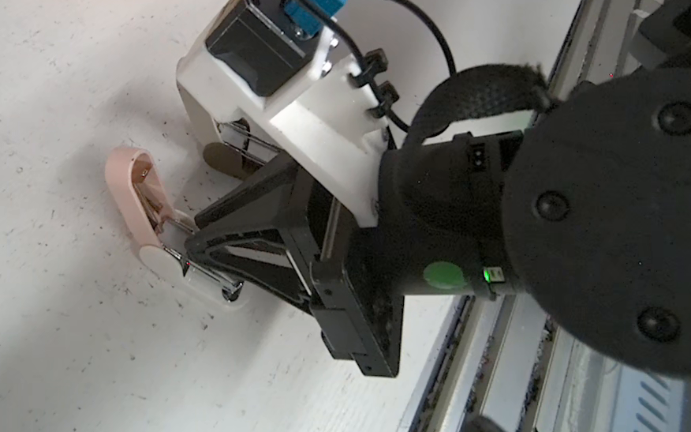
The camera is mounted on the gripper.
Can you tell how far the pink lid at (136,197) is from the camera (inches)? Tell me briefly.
From the lens, the pink lid at (136,197) is about 9.6 inches away.
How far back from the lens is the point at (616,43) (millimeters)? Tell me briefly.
The point at (616,43) sits 619 millimeters from the camera.
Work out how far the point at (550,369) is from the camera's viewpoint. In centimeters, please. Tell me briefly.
The point at (550,369) lies at roughly 39.0 centimeters from the camera.
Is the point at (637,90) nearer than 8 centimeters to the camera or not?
Nope.
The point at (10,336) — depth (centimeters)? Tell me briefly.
In camera coordinates, the point at (10,336) has a depth of 24.3 centimeters.
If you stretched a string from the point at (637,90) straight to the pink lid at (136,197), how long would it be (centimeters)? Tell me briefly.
The point at (637,90) and the pink lid at (136,197) sit about 19.6 centimeters from each other.
